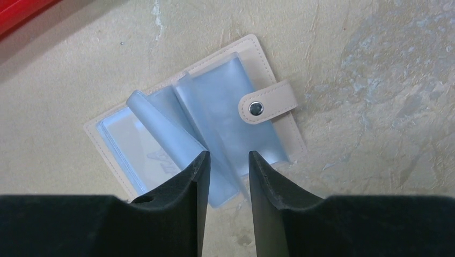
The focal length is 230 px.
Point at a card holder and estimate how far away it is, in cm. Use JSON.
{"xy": [195, 109], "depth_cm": 18.0}
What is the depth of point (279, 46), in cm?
17.5
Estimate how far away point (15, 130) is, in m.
0.201
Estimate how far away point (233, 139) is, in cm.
18.5
